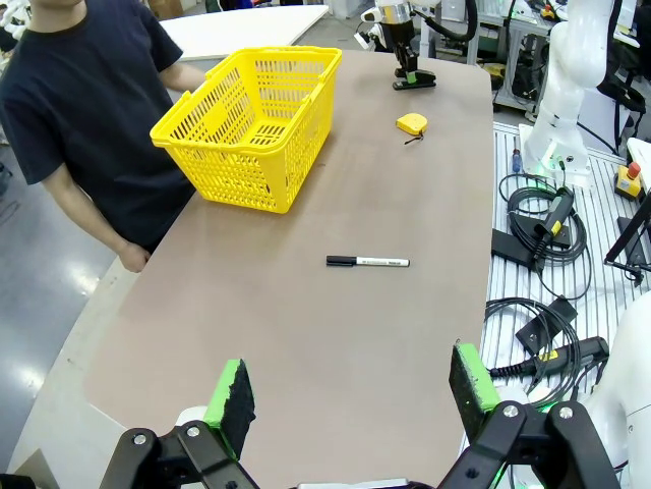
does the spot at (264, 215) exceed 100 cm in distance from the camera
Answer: no
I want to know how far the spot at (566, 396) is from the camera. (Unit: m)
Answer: 0.521
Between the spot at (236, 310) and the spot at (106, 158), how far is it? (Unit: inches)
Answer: 18.3
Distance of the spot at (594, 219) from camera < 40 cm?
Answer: no
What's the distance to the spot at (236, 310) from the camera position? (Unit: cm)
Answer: 57.2
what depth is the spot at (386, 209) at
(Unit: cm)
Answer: 66.7
